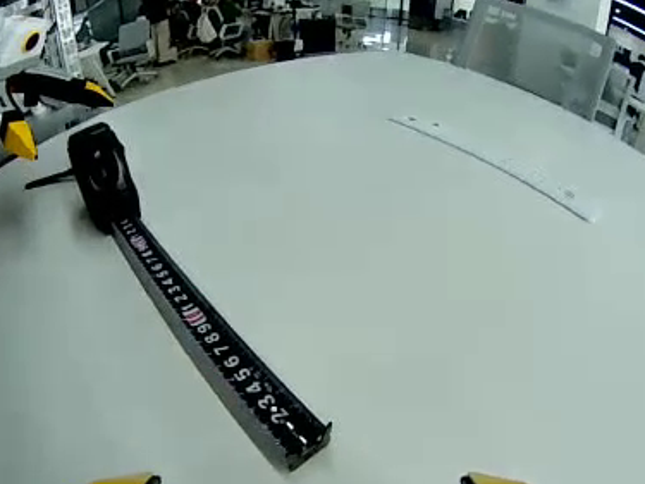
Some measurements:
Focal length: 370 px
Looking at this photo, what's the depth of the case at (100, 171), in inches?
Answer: 10.2 in
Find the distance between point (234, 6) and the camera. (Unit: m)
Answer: 4.338 m
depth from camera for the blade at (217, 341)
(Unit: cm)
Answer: 18.6 cm
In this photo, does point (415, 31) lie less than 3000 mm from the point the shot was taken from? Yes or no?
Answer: no
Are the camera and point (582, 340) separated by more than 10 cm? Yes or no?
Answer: yes
